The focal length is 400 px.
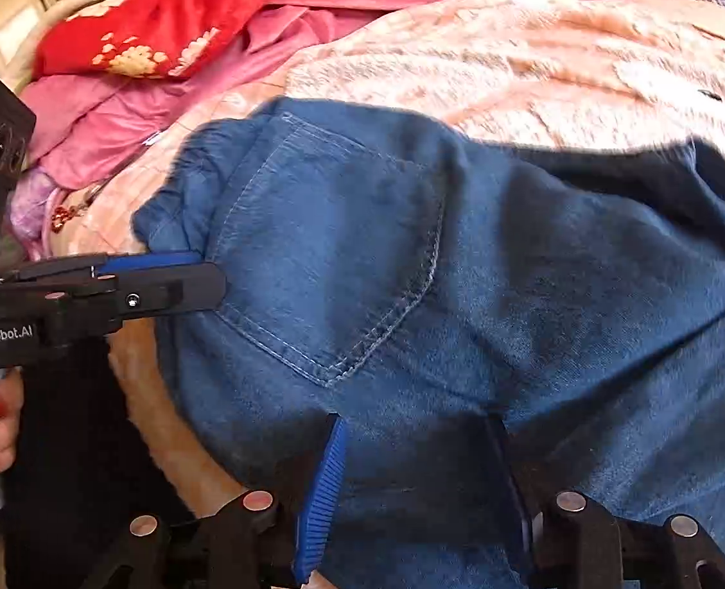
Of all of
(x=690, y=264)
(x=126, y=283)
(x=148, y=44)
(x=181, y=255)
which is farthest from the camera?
(x=148, y=44)

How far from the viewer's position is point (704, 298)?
8.1 centimetres

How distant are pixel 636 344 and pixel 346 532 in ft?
0.328

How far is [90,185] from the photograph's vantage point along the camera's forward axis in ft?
1.508

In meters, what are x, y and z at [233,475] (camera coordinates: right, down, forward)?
(-0.048, 0.063, 0.125)

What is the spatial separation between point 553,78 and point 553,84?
0.012 meters

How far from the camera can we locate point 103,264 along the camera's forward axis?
16.8 cm

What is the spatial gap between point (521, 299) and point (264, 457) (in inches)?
3.85

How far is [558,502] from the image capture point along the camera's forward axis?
66mm

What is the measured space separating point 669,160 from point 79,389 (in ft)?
1.135

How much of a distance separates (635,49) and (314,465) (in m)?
0.477

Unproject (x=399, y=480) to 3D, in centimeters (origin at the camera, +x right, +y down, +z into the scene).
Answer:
(1.0, 5.4, 10.6)

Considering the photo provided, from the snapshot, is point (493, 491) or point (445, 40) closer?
point (493, 491)

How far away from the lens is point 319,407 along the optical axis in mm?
127

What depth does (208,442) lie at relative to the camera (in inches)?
5.14

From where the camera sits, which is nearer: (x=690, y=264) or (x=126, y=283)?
(x=690, y=264)

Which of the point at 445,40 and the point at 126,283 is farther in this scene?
the point at 445,40

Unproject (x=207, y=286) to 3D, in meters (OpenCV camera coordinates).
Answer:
(-0.061, -0.004, 0.146)

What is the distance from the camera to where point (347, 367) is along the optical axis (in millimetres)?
132

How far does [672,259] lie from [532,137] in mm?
139

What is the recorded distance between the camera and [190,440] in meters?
0.163

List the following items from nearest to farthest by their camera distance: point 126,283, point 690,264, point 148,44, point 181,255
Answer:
point 690,264
point 126,283
point 181,255
point 148,44

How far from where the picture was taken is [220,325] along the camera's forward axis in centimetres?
14.8
